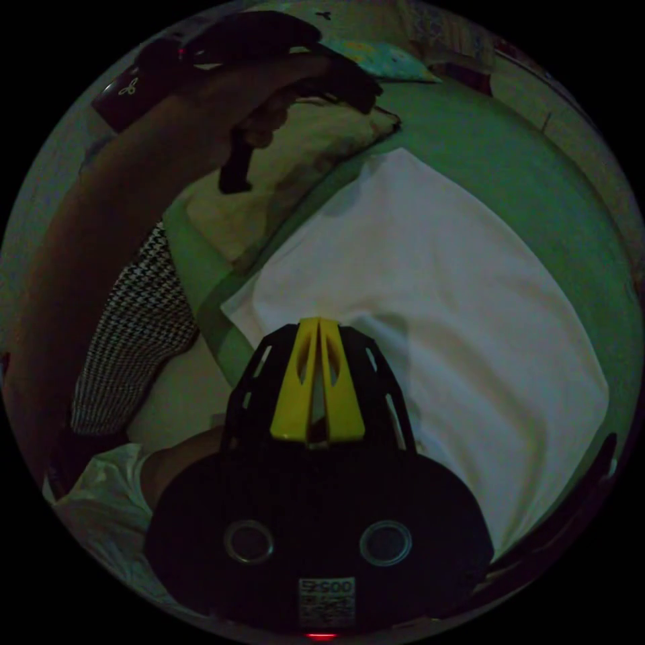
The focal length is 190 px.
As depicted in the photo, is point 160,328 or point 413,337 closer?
point 413,337

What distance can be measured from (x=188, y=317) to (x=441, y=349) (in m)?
1.177

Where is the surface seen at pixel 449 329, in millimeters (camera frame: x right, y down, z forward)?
(150, 1, 197)

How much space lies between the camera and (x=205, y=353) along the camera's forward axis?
3.497 ft

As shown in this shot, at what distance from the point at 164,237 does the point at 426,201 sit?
91.0 cm

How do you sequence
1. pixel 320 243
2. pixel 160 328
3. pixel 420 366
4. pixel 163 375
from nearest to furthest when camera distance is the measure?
1. pixel 420 366
2. pixel 320 243
3. pixel 160 328
4. pixel 163 375

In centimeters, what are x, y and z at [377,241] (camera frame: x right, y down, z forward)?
(7.5, -12.0, 24.0)

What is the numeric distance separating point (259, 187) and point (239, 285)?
0.640 feet

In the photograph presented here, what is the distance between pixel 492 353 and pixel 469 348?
0.115 ft

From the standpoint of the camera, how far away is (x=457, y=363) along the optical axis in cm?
18.9

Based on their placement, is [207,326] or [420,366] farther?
[207,326]

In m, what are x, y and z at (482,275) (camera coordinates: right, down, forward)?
(0.212, -0.071, 0.195)

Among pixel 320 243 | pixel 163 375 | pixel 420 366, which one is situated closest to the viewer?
pixel 420 366

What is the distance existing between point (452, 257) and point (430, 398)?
0.182 metres

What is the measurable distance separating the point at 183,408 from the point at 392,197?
152.6 cm

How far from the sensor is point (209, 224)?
0.328 m

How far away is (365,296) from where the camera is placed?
0.757 feet

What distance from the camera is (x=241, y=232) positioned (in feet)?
1.004

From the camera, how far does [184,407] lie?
1028mm

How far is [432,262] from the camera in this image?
215mm

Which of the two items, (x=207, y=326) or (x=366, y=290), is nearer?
(x=366, y=290)

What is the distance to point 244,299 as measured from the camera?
0.952 feet

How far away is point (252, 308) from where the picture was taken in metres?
0.279
